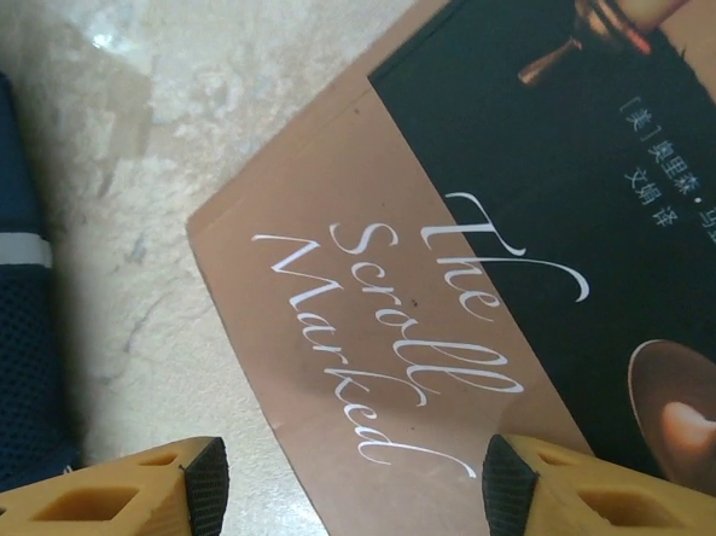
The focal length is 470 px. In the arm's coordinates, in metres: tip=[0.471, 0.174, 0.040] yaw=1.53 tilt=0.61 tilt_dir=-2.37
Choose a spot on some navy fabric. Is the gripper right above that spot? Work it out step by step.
Navy fabric: pixel (21, 441)
Going straight down, the gripper lands at: (402, 434)
Offset right in the picture ≈ -0.124 m
Offset up in the picture ≈ -0.016 m
Picture right, in the arm's axes = (cos(yaw), sin(yaw)) = (cos(1.53), sin(1.53)) = (0.041, 0.999)
Picture up, in the arm's axes = (-sin(yaw), cos(yaw)) = (-0.999, 0.041)
Move = offset right × picture right + offset up × picture up = -0.124 × (0.041, 0.999) + (-0.016) × (-0.999, 0.041) = (0.011, -0.125) m
Goal = tip + move = (0.471, 0.174) + (0.011, -0.125) = (0.482, 0.049) m
Length of the move = √(0.011² + (-0.125)²) = 0.125 m
Lined up (within 0.02 m)? 0.125 ≥ 0.02, so no
